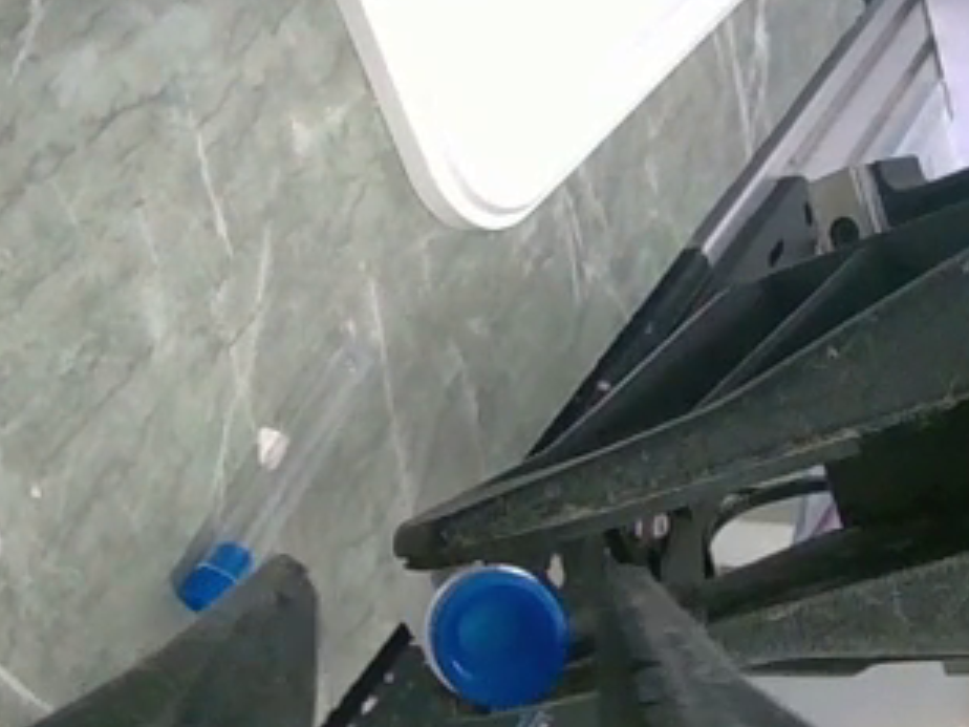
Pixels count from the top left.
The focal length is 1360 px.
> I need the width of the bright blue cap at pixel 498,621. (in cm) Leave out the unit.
1.5
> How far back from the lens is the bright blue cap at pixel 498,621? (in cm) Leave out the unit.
13.6
